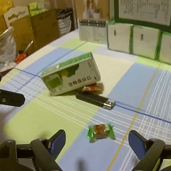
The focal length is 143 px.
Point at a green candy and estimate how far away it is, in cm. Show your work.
Location: (101, 132)
Edge pixels: (87, 134), (113, 131)
Size in pixels = √((113 - 87)² + (134 - 131)²) = 26 px
True size ≈ 4.2 cm
Depth = focal length × true size / size in pixels = 143 × 4.2 / 26 = 23.1 cm
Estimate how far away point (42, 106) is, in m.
0.288
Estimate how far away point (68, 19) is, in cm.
134.4
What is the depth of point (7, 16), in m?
1.021
